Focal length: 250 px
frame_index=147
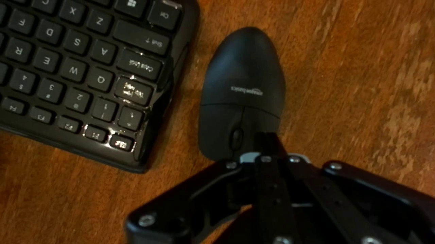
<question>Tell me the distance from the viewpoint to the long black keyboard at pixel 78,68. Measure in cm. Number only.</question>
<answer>17.1</answer>
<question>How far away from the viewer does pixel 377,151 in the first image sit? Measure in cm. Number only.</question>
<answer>21.1</answer>
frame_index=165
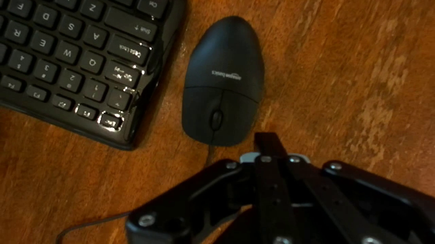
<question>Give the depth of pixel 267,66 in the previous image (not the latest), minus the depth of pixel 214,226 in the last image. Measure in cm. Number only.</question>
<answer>6.1</answer>
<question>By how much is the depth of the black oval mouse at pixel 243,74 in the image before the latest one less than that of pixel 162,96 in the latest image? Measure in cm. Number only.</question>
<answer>4.5</answer>
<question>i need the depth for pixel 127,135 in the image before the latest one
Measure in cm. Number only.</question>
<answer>17.7</answer>
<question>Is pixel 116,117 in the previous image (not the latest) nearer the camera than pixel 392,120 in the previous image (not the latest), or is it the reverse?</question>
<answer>pixel 116,117 in the previous image (not the latest)</answer>
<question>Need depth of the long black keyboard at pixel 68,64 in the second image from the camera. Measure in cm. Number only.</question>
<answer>18.8</answer>
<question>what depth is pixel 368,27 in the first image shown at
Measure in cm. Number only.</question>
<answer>20.1</answer>
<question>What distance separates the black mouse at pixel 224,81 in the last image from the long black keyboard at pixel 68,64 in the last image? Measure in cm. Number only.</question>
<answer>11.8</answer>
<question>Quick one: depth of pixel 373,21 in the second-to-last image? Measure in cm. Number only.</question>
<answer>20.1</answer>
